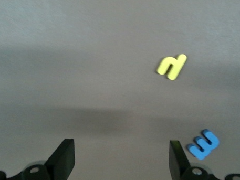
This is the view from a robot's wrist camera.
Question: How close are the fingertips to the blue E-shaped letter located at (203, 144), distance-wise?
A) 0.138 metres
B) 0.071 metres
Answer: A

